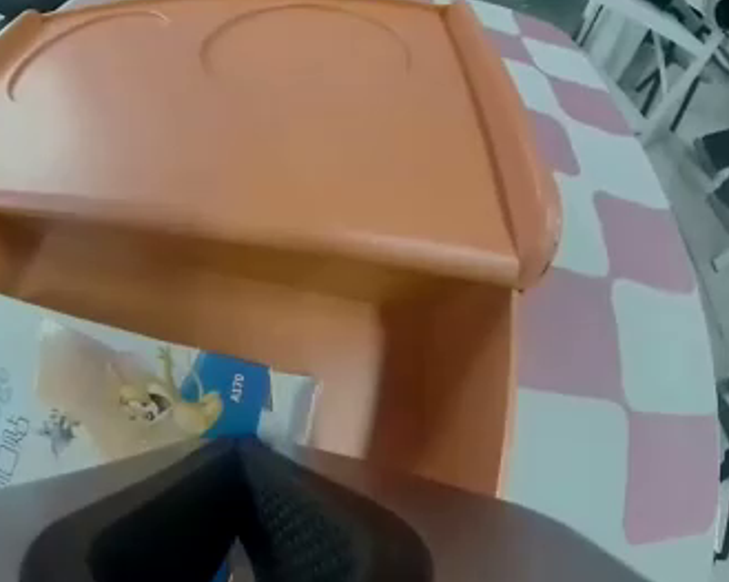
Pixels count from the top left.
Quick one: depth of the small package at 109,392? Reply in plain English. The small package at 109,392 sits 4 inches from the camera.
Quick one: depth of the surface at 446,118? Reply in plain English. The surface at 446,118 sits 4 inches from the camera.
Quick one: depth of the surface at 311,326? Reply in plain English. The surface at 311,326 sits 5 inches from the camera.
Quick one: depth of the surface at 78,399? Reply in plain English. The surface at 78,399 sits 3 inches from the camera.
Quick one: depth of the surface at 393,257? Reply in plain English. The surface at 393,257 sits 3 inches from the camera.
Quick one: depth of the surface at 242,209? Reply in plain English. The surface at 242,209 sits 3 inches from the camera.
farther from camera: the surface at 136,220 or the surface at 473,167? Reply in plain English. In terms of distance to the camera, between the surface at 136,220 and the surface at 473,167 the larger belongs to the surface at 473,167.
Taking depth into account, what's the distance between the surface at 78,399 and the surface at 242,209? Reply in plain English. A straight line from the surface at 78,399 to the surface at 242,209 would be 4 inches long.
